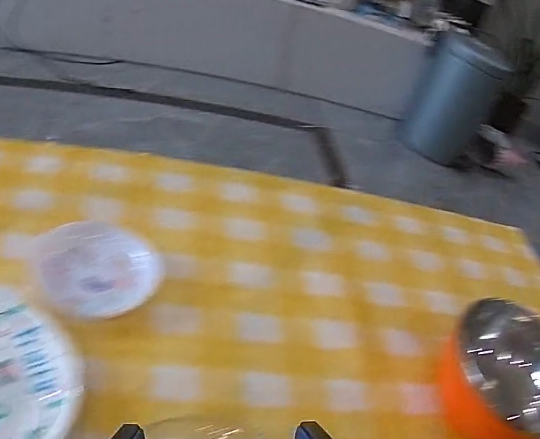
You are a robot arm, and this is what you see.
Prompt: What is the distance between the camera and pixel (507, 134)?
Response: The camera sees pixel (507, 134) at a depth of 195.0 centimetres.

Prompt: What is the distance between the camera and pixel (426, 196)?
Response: The camera sees pixel (426, 196) at a depth of 153.2 centimetres.

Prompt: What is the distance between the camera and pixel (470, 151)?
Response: The camera sees pixel (470, 151) at a depth of 180.1 centimetres.

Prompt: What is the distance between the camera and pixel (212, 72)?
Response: The camera sees pixel (212, 72) at a depth of 168.7 centimetres.

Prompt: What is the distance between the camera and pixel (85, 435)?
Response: The camera sees pixel (85, 435) at a depth of 29.9 centimetres.

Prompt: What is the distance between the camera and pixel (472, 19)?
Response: The camera sees pixel (472, 19) at a depth of 191.1 centimetres.

